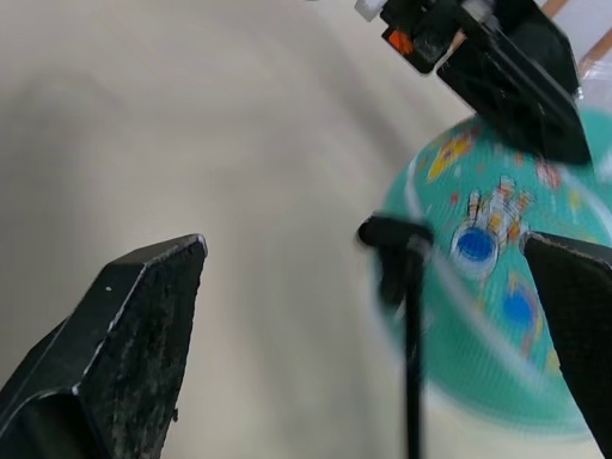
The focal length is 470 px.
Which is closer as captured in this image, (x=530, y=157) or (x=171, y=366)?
(x=171, y=366)

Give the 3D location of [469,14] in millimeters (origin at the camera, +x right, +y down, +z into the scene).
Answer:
(70, -92, 194)

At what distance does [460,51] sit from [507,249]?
0.09 m

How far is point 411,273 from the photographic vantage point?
201 millimetres

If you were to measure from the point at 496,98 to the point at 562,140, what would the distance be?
0.108 feet

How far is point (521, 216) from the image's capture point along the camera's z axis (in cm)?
19.2

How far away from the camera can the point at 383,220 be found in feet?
0.69

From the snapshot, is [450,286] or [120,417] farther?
[450,286]

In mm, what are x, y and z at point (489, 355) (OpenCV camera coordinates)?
(78, 53, 194)

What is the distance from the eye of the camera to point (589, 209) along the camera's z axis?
18.7 cm

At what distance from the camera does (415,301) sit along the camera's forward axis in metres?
0.20

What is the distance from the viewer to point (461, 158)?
21.8 cm

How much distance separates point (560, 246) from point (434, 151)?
0.506ft

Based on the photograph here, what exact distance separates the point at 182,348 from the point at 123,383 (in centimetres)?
2.3

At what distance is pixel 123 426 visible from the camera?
0.07 m

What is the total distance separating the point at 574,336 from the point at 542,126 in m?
0.14

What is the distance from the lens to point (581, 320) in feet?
0.26

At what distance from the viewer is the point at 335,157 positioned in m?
0.38

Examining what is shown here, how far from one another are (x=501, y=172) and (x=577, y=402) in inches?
5.51

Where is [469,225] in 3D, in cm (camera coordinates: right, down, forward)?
(7.1, -0.2, 20.0)

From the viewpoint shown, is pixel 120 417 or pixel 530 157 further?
pixel 530 157
